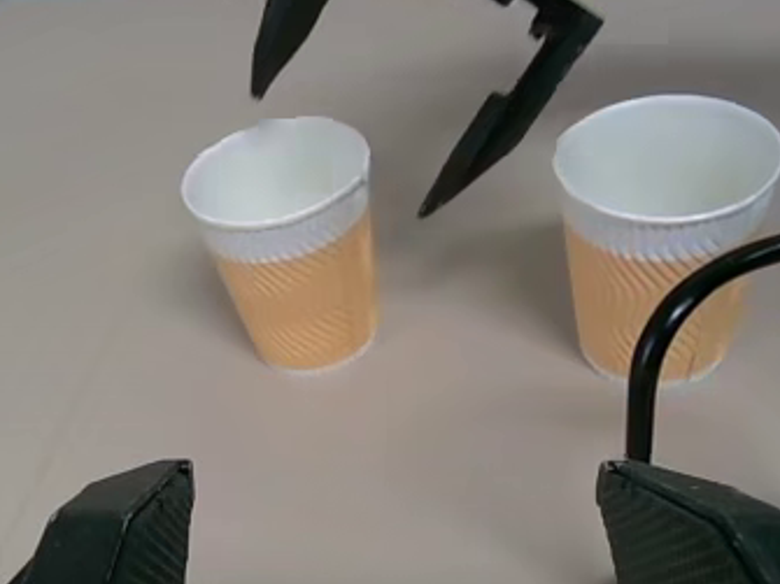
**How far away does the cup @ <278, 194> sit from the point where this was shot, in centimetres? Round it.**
Approximately 39 centimetres.

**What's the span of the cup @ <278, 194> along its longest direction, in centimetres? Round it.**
Around 10 centimetres long.

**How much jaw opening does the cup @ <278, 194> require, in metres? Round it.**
Just about 0.06 metres.

